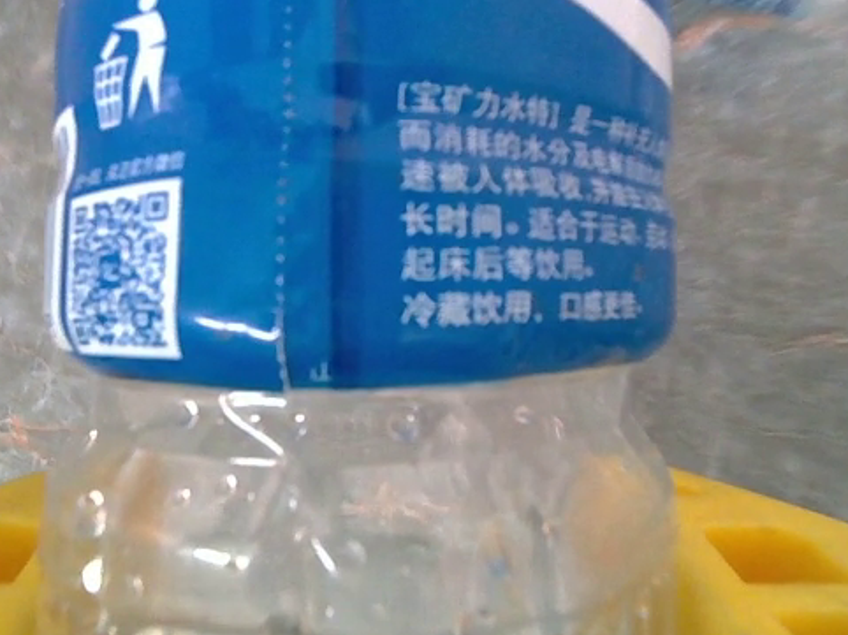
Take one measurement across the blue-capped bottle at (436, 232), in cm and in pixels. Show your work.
Actual size ≈ 6.8 cm
Edges: (50, 232), (672, 232)
Size in the image = 672 - 50 = 622 px
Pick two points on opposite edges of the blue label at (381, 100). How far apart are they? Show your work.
Actual size ≈ 6.7 cm
Edges: (58, 100), (669, 100)
Size in the image = 669 - 58 = 611 px
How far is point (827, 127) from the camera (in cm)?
21.5
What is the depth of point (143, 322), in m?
0.062
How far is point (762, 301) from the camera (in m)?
0.201
